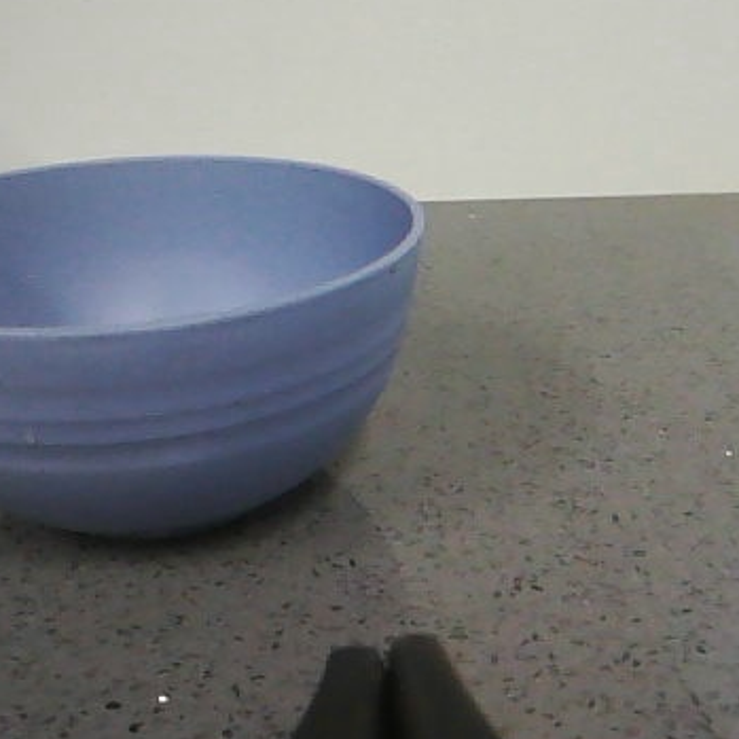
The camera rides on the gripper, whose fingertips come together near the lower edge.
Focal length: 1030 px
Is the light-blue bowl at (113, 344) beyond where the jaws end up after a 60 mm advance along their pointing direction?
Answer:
Yes.
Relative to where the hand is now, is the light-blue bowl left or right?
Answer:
Left.
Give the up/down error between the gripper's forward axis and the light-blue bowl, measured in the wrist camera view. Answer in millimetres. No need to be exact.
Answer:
Up by 18 mm.
